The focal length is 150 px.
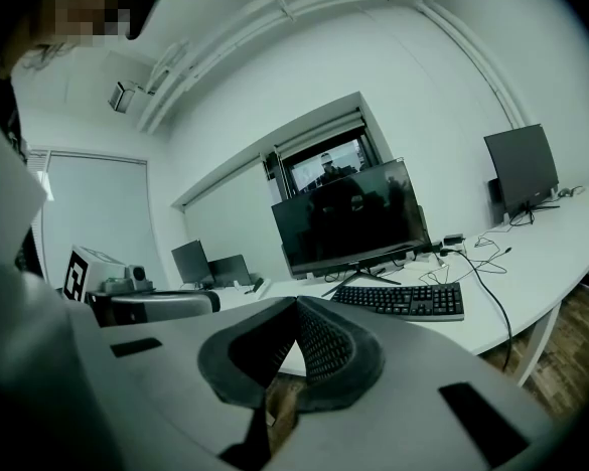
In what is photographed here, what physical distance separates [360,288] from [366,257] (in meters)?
0.14

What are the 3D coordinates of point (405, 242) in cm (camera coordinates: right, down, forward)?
(44.4, 3.3, 53.6)

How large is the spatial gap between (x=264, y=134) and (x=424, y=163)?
1.06 meters

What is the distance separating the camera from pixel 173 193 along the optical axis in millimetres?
1541

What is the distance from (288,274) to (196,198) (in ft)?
4.46

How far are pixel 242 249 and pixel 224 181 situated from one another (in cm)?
68.5

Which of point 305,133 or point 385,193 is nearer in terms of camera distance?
point 385,193

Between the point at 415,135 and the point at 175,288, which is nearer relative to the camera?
the point at 415,135

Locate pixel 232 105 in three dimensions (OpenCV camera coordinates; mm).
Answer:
(-581, -1185, 1058)

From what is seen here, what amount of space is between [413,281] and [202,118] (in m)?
2.18

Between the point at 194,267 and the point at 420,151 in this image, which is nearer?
the point at 420,151

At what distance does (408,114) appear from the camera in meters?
0.61

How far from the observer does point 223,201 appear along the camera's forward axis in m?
1.39

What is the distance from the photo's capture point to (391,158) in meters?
0.73

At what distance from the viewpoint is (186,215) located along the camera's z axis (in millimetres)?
1693

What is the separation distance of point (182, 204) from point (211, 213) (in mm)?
632

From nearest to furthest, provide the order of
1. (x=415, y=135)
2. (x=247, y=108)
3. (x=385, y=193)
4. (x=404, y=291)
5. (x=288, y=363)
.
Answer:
1. (x=288, y=363)
2. (x=404, y=291)
3. (x=385, y=193)
4. (x=415, y=135)
5. (x=247, y=108)

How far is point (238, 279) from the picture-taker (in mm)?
1174

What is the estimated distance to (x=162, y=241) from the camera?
1435 millimetres

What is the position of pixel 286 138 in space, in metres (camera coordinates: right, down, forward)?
(-0.065, -0.761, 1.060)

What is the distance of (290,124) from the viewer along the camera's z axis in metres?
0.91

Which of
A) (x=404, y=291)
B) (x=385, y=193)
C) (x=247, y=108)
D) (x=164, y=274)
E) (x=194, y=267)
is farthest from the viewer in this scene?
(x=164, y=274)

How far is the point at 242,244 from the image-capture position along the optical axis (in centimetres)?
134.5
